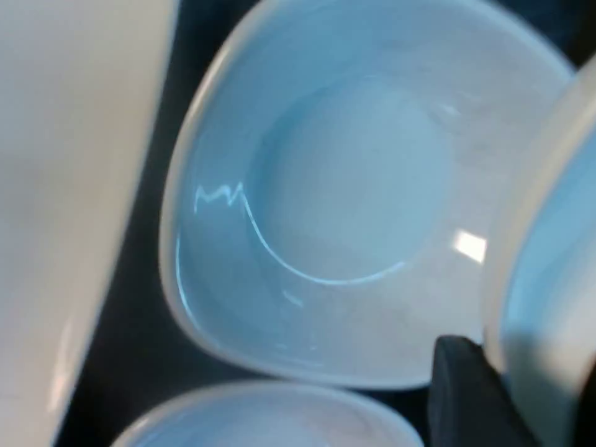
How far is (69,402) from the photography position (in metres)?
0.195

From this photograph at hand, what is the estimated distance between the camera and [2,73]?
6.00 inches

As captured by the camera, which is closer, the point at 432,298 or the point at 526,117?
the point at 526,117

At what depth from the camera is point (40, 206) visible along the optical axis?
16.9 centimetres

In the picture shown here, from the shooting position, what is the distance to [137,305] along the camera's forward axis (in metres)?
0.190

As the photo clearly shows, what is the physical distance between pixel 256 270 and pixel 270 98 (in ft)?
0.191

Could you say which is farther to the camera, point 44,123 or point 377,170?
point 377,170

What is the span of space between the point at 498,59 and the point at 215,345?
12.9 cm

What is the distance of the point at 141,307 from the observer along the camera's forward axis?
191 millimetres

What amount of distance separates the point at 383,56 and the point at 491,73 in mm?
32

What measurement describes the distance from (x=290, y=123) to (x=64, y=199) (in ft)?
0.235

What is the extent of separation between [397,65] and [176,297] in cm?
10.4

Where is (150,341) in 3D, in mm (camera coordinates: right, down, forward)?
(-51, 41, 195)

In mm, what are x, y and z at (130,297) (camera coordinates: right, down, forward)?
(-55, 25, 188)

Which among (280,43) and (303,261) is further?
(303,261)

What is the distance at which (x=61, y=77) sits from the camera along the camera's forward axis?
156 millimetres

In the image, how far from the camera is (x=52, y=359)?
0.186 m

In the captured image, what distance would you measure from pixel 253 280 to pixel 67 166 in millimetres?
69

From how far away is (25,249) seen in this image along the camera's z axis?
173 millimetres

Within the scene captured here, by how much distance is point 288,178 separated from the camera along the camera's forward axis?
184 millimetres

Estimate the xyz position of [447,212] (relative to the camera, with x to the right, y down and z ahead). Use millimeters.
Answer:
(53, -4, 200)
